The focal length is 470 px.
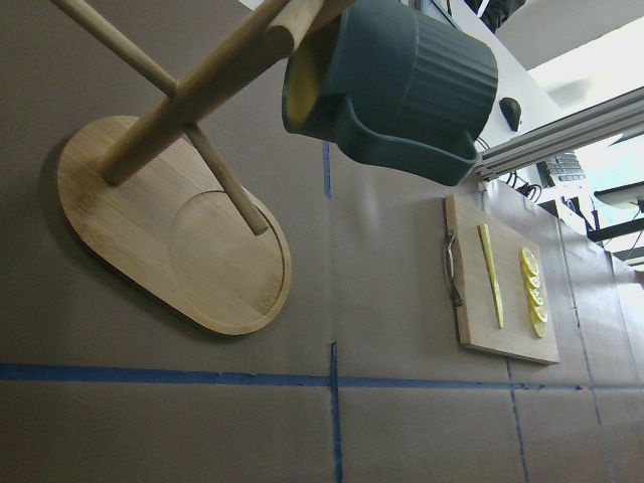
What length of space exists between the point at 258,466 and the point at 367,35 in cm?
33.6

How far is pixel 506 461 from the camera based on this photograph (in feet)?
2.205

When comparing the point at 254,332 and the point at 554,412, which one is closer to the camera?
the point at 254,332

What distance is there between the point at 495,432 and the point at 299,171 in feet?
1.549

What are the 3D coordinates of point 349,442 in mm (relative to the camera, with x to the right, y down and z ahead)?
(27, 198, 467)

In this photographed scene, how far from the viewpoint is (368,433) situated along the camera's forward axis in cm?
49.0

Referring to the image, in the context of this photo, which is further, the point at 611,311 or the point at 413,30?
the point at 611,311

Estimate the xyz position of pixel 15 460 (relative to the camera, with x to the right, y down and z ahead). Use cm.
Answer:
(-18.1, 12.8, 27.4)

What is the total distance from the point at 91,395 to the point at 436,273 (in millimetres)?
483

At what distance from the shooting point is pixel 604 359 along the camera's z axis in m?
1.118

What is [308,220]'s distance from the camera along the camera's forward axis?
508 mm

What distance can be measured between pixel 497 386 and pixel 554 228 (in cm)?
55.0

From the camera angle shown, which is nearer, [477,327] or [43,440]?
[43,440]

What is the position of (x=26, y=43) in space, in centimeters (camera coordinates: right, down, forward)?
(-21.6, -14.7, 34.0)

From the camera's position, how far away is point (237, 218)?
1.410 ft

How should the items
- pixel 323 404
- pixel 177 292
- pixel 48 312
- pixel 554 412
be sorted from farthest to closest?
pixel 554 412 → pixel 323 404 → pixel 177 292 → pixel 48 312

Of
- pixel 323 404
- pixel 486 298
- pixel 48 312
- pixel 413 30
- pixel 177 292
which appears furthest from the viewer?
pixel 486 298

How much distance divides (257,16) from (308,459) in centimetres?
36.6

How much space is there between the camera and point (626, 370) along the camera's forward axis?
1.233 metres

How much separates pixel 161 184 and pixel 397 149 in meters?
0.217

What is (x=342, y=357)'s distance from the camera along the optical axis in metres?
0.492

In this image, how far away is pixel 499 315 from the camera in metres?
0.743

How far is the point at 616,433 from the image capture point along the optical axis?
3.451 ft
